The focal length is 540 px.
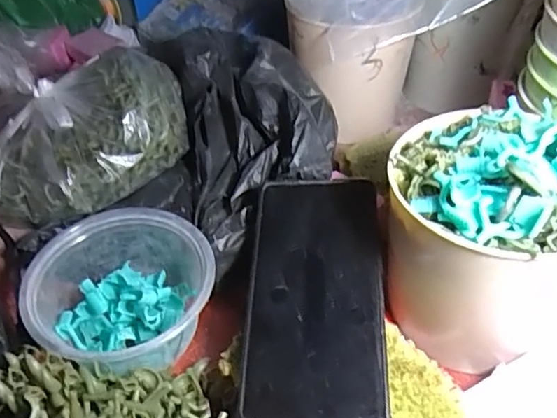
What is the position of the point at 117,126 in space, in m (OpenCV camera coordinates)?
(-0.122, -0.062, 0.402)

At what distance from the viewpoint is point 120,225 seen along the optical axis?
37.0 cm

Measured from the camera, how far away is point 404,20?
1.416 feet

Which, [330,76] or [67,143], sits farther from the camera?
[330,76]

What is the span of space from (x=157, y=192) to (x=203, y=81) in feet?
0.33

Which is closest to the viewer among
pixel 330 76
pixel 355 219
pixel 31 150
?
pixel 355 219

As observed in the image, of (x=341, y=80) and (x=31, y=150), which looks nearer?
(x=31, y=150)

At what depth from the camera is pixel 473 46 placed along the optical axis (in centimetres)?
48.6

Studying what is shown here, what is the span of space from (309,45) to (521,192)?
0.25 m

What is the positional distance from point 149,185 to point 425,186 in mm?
227

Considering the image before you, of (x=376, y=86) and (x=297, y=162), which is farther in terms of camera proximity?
(x=376, y=86)

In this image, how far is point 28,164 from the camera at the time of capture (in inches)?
16.17

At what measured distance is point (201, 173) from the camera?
414 millimetres

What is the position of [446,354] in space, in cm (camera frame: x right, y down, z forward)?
(10.4, 9.1, 35.1)

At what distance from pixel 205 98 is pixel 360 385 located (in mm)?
259

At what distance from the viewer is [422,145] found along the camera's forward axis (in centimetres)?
31.2

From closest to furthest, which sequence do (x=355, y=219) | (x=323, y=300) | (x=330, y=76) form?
(x=323, y=300)
(x=355, y=219)
(x=330, y=76)

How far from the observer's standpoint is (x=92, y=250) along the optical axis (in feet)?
1.21

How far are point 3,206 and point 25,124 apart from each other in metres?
0.07

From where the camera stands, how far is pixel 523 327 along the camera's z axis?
0.34 metres

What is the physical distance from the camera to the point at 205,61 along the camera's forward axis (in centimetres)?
45.1

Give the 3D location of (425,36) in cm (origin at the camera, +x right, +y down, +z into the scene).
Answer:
(12.7, -15.0, 48.9)

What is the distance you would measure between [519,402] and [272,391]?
5.50 inches
